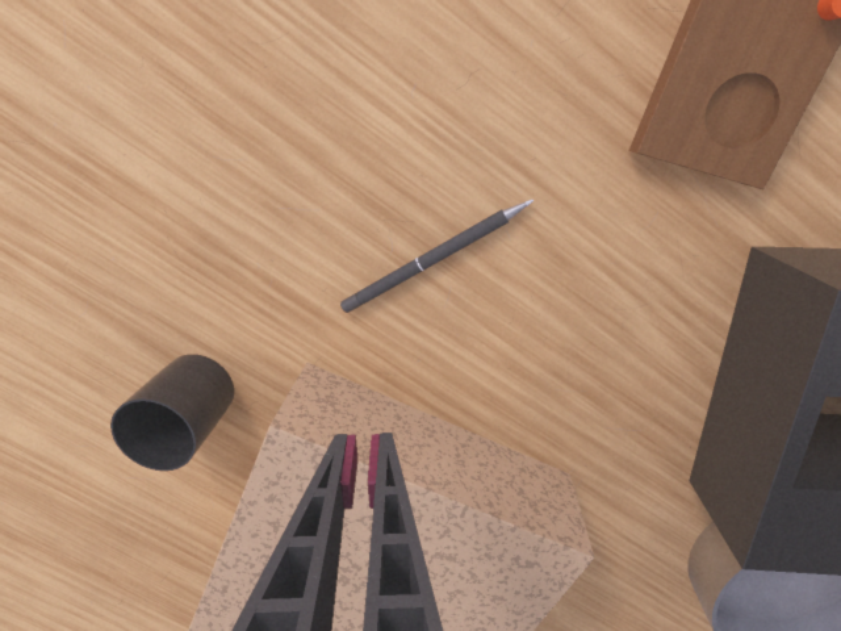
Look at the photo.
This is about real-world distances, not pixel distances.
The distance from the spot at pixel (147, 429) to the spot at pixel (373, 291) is 6 inches.
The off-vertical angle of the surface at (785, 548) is 90 degrees.
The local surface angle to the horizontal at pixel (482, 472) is 90 degrees.
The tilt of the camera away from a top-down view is 23 degrees.
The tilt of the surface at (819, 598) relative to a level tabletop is 0 degrees.
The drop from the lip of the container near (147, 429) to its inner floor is 2 inches.
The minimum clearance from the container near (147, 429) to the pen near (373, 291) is 3 inches.
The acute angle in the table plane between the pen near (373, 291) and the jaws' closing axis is 31 degrees.
